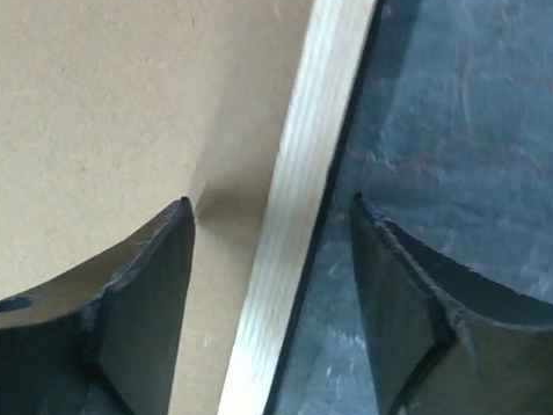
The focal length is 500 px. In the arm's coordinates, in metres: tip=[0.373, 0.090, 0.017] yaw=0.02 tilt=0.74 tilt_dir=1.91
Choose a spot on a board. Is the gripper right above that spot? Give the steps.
Board: pixel (20, 48)
Going straight down, the gripper lands at: (276, 204)
Offset right in the picture ≈ -0.093 m
Offset up in the picture ≈ 0.048 m
Picture right, in the arm's axes = (cos(yaw), sin(yaw)) = (cos(0.02), sin(0.02)) = (1.000, 0.020)
Picture up, in the arm's axes = (-sin(yaw), cos(yaw)) = (-0.020, 1.000)
Move = offset right × picture right + offset up × picture up = -0.093 × (1.000, 0.020) + 0.048 × (-0.020, 1.000) = (-0.094, 0.046) m
Goal = tip + move = (0.373, 0.090) + (-0.094, 0.046) = (0.279, 0.136) m
Length of the move = √((-0.094)² + 0.046²) = 0.105 m
Lined up (within 0.02 m)? 0.105 ≥ 0.02, so no
